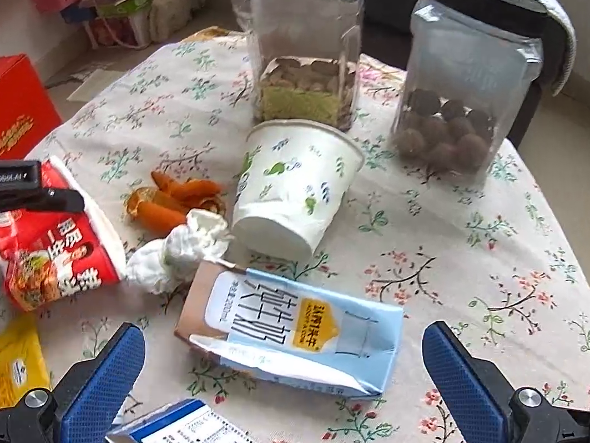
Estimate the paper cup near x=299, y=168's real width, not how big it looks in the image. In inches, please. roughly 2.7 in
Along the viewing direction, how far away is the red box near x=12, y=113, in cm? roughly 54.7 cm
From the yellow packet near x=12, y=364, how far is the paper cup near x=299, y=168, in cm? roughly 24.1 cm
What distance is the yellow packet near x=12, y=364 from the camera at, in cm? roughly 17.0 cm
